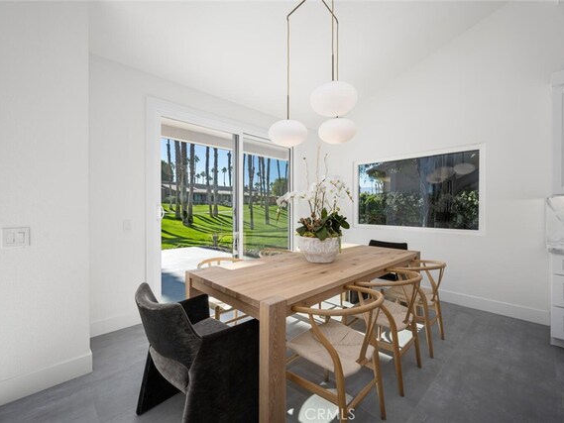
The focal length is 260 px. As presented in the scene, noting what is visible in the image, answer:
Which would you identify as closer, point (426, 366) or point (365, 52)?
point (426, 366)

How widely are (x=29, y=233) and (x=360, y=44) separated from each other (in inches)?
145

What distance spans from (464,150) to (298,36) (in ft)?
7.99

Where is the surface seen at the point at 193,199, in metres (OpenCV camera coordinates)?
(-1.07, -0.14, 3.14)

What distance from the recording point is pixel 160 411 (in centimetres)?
156

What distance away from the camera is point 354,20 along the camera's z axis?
2.81 meters

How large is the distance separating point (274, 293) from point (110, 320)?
6.76ft

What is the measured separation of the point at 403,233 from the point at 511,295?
1338mm

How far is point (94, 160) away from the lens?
2378mm

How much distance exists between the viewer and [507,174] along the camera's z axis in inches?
120

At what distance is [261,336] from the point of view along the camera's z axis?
1256 mm

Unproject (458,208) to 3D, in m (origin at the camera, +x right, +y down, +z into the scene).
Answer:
(2.25, -0.04, 3.44)

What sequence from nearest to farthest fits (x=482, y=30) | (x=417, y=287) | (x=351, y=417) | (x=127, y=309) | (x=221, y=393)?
(x=221, y=393) → (x=351, y=417) → (x=417, y=287) → (x=127, y=309) → (x=482, y=30)

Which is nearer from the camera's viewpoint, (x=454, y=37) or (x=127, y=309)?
(x=127, y=309)

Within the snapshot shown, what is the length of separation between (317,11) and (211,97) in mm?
1493

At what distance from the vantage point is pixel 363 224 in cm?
438

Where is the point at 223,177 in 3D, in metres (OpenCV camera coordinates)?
(-0.78, -0.45, 3.46)

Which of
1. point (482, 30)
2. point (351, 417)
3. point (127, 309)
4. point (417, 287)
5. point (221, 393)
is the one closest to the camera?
point (221, 393)

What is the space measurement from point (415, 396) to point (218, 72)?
3.41 metres

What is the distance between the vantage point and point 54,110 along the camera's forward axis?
1.80m

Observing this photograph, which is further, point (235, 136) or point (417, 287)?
point (235, 136)

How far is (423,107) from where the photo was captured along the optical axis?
367 centimetres

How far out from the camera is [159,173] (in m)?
2.80
